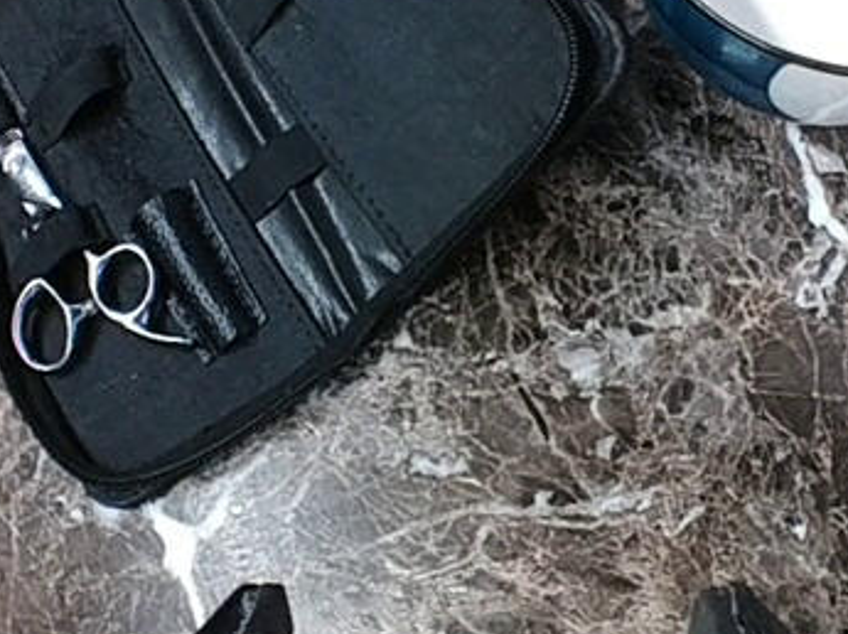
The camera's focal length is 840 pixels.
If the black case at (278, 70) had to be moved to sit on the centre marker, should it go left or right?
right
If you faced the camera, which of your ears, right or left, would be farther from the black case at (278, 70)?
left
